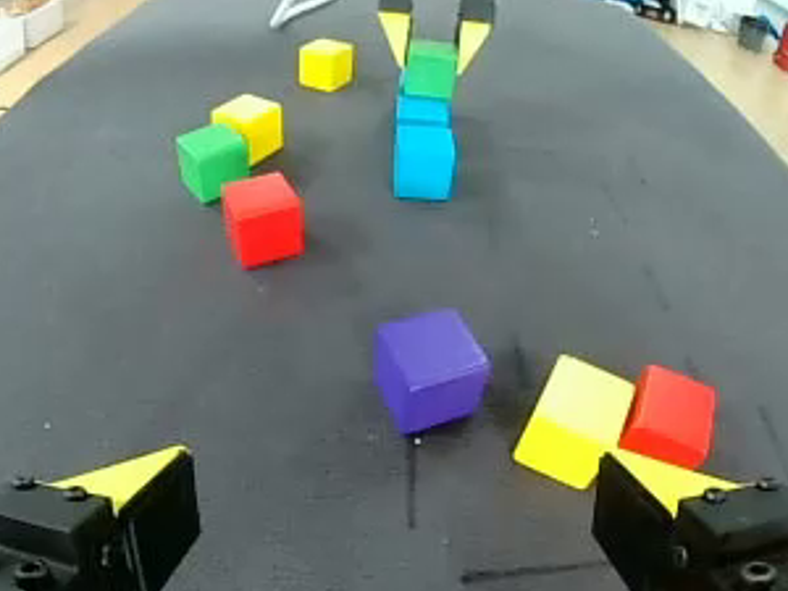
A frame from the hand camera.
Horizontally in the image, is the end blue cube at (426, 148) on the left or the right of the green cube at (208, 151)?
Right.
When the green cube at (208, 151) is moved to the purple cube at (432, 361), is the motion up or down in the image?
Down.
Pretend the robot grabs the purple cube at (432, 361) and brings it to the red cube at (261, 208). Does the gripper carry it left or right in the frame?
Left.
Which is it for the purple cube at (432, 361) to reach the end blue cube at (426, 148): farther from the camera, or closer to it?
Farther.
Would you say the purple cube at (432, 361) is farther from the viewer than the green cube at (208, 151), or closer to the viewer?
Closer.
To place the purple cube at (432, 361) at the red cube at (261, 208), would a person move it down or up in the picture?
Up.
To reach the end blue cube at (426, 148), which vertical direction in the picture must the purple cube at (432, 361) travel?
Up.
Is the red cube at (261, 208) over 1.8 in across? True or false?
False.
